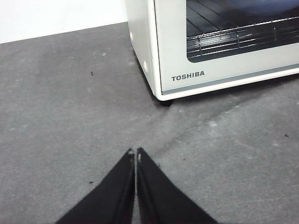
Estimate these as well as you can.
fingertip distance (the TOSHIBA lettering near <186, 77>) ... 19.2 cm
